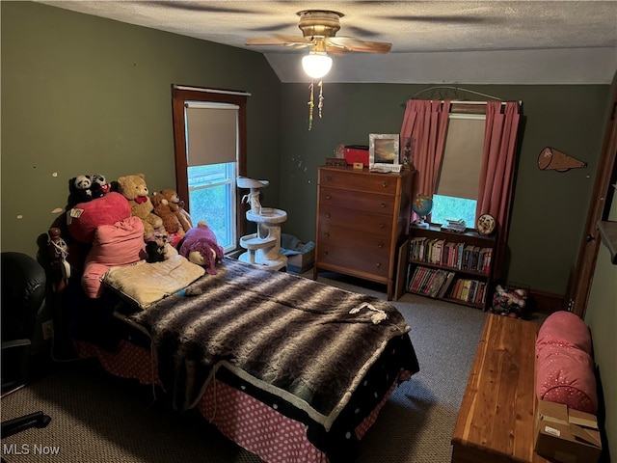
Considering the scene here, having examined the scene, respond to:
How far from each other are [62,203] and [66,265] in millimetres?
391

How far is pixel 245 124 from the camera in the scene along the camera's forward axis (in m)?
4.05

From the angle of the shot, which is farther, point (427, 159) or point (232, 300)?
point (427, 159)

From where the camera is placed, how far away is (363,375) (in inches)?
79.5

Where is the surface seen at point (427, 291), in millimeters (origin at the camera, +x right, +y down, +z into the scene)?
(1080, 547, 3943)

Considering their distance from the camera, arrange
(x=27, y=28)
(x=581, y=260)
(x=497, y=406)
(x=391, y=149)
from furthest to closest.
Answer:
(x=391, y=149), (x=581, y=260), (x=27, y=28), (x=497, y=406)

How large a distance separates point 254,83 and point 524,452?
3583mm

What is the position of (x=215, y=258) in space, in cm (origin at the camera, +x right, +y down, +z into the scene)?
(-66, 19, 308)

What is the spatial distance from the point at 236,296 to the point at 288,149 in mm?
2382

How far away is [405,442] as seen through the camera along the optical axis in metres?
2.28

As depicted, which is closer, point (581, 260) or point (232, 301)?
point (232, 301)

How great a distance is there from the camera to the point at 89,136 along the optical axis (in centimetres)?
276

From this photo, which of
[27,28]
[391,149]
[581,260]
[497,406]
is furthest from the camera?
[391,149]

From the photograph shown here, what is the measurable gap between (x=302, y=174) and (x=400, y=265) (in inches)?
59.0

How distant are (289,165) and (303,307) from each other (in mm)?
2444

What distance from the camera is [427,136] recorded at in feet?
12.6

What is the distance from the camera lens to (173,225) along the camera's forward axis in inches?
125

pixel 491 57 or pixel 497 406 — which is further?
pixel 491 57

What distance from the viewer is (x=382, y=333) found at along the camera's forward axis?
231 centimetres

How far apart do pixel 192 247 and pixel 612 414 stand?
2458 millimetres

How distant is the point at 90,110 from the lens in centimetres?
274

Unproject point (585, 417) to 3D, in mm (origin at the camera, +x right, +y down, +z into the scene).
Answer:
(992, 664, 1555)

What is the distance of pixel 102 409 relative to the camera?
239cm
